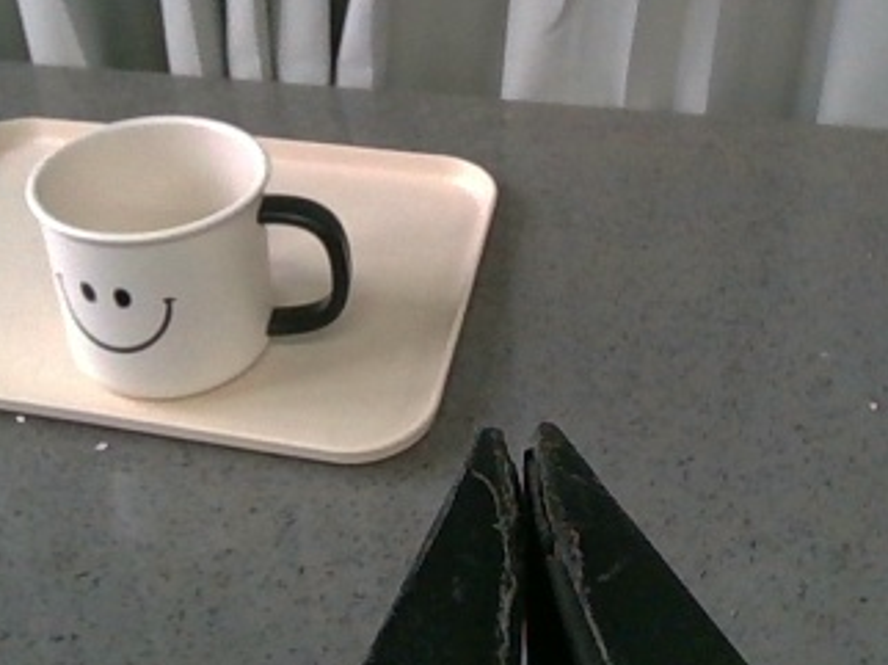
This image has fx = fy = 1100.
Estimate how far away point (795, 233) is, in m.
0.56
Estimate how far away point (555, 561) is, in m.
0.08
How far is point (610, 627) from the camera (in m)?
0.07
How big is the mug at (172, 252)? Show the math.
Physical size ≈ 10.7 cm
Edges: (57, 286), (325, 209)
Apparent size = sqrt((325 - 57)^2 + (286 - 209)^2) = 279 px
